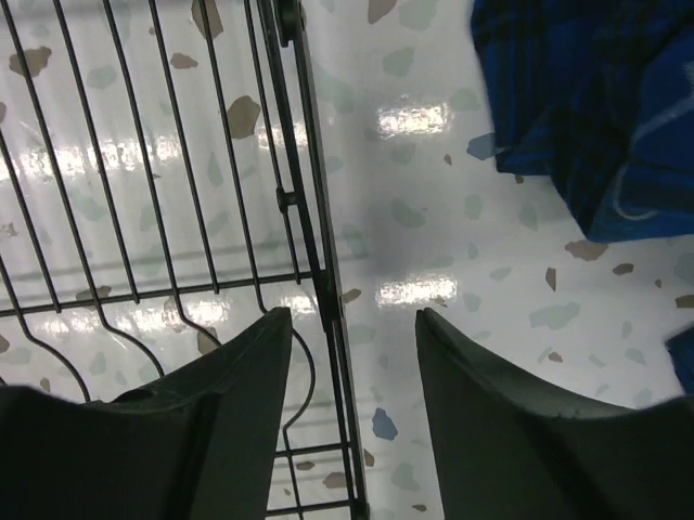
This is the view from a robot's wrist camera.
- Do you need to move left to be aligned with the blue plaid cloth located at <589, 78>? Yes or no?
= no
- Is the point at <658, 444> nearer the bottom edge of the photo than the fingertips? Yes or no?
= yes
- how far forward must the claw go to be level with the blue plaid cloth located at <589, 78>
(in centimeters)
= 6.3
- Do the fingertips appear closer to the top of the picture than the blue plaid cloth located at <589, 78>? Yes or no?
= no
